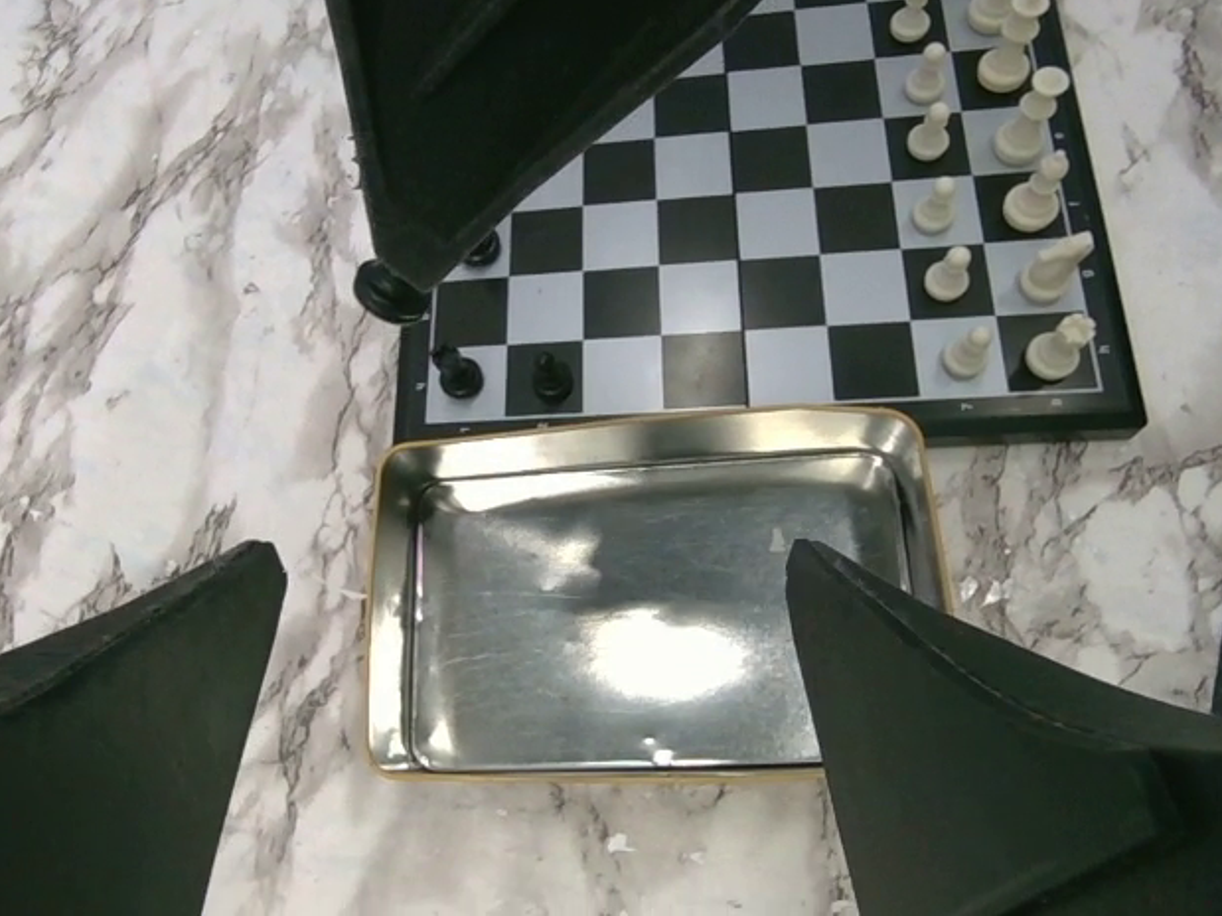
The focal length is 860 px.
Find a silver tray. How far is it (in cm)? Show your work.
Pixel: (579, 630)
Opposite edges: (654, 416), (658, 770)
Span in pixels = √((658 - 654)² + (770 - 416)²) = 354 px
True span ≈ 12.7 cm
Depth = focal length × true span / span in pixels = 860 × 12.7 / 354 = 30.9 cm
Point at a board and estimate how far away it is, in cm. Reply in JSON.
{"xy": [713, 263], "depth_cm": 35.0}
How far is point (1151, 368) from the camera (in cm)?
32.7
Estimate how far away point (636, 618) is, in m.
0.324
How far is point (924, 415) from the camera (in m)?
0.319
